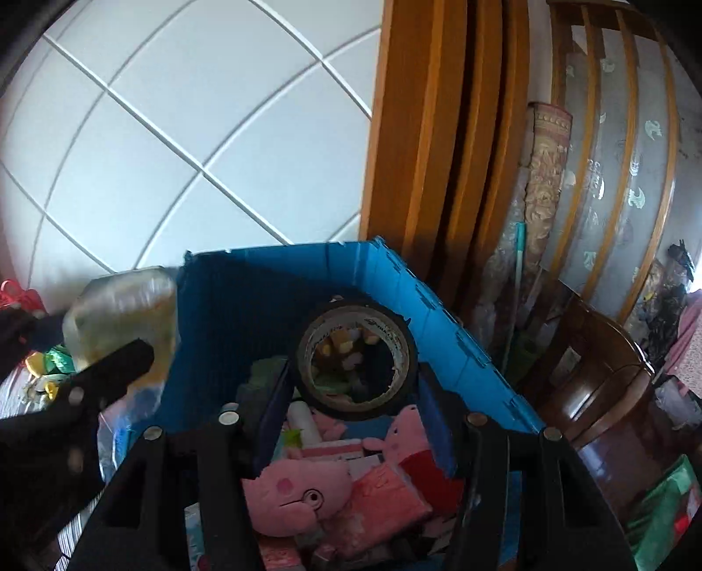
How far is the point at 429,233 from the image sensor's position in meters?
0.730

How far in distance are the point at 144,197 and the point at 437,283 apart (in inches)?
36.74

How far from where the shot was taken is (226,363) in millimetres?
561

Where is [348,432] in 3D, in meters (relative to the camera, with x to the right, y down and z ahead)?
(-0.004, 0.228, 0.416)

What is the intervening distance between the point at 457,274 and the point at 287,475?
0.806 m

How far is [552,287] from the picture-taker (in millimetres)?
1061

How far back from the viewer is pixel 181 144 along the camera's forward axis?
50.5cm

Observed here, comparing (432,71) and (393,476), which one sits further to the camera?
(432,71)

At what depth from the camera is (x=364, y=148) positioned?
26.74 inches

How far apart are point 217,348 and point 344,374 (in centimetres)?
27.6

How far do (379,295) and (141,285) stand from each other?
61.3cm

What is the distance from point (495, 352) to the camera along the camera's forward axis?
1.136 meters

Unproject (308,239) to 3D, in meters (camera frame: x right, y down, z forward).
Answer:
(-0.125, -0.172, 0.784)

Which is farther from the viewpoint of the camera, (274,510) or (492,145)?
(492,145)

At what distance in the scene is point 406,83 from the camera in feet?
1.640

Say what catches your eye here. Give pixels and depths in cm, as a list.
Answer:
- pink pig plush (298, 491): 21.1 cm
- red dress (433, 483): 25.4 cm

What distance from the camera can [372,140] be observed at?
23.34 inches

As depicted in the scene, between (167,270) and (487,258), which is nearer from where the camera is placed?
(167,270)
